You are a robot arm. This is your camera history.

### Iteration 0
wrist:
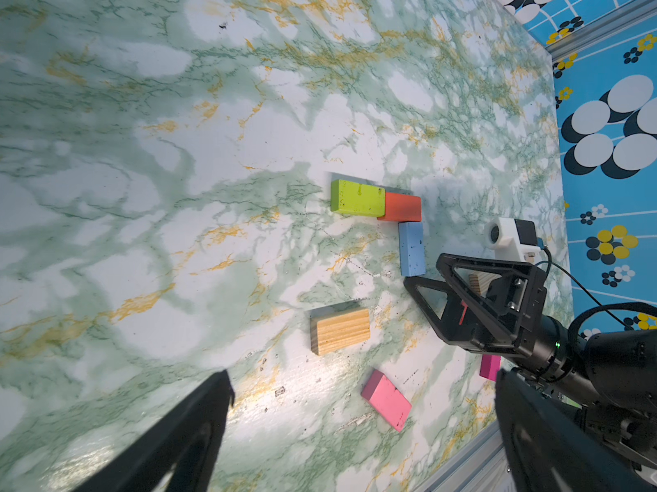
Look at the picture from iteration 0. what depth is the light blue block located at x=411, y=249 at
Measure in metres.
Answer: 0.320 meters or so.
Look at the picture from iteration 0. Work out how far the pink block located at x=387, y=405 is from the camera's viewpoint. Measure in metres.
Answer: It's about 0.292 meters away.

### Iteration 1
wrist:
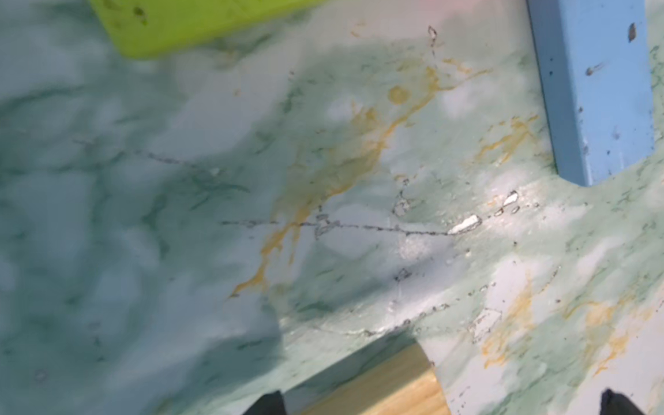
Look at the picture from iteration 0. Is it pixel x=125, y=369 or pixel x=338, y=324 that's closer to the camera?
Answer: The nearer one is pixel x=125, y=369.
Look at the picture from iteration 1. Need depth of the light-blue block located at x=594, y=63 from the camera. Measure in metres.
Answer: The light-blue block located at x=594, y=63 sits about 0.090 meters away.
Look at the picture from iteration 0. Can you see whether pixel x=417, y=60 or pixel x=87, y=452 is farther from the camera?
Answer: Pixel x=417, y=60 is the farther one.
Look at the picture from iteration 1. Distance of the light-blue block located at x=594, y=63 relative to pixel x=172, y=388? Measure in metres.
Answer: Estimated: 0.137 meters.
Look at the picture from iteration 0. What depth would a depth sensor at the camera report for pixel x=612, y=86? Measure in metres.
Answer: 0.576 meters, roughly.
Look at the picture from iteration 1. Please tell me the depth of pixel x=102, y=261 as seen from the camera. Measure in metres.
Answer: The camera is 0.102 meters from pixel x=102, y=261.
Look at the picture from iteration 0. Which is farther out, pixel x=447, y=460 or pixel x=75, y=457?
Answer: The farther one is pixel x=447, y=460.
